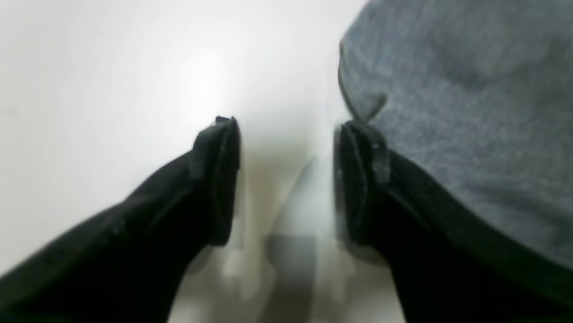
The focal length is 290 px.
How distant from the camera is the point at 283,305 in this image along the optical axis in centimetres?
13.8

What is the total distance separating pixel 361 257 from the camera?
0.462 ft

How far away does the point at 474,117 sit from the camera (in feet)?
0.42

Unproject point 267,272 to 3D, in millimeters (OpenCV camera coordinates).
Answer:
(-9, 53, 136)

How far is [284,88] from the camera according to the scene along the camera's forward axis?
0.414ft

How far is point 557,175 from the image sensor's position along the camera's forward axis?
131 millimetres

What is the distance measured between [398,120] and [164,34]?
0.10m

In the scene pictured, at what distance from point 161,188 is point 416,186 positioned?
64 mm

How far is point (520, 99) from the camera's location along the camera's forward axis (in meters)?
0.13

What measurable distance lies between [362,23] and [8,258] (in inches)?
7.14

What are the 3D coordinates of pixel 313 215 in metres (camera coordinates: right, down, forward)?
(0.013, 0.025, 0.135)

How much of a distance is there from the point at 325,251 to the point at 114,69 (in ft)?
0.40

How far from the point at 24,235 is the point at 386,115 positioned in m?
0.16

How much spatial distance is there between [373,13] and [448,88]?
0.05 meters

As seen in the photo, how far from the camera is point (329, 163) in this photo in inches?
5.26

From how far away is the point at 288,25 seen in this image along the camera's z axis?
12.2 centimetres

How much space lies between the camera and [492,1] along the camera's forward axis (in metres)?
0.13

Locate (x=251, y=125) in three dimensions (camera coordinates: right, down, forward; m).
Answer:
(-0.015, -0.016, 0.127)
